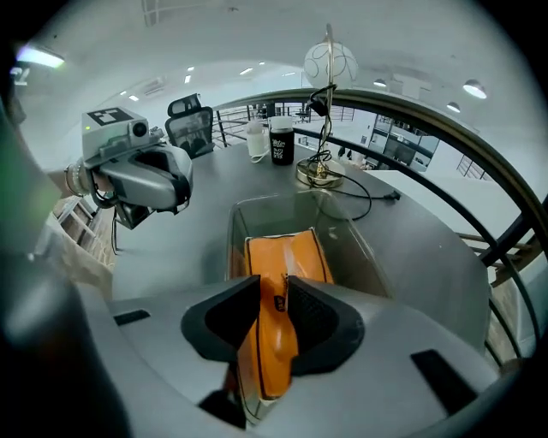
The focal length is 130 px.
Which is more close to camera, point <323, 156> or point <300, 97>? Point <323, 156>.
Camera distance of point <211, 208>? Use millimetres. Roughly 305mm.
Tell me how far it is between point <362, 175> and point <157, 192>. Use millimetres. Roughly 491mm.
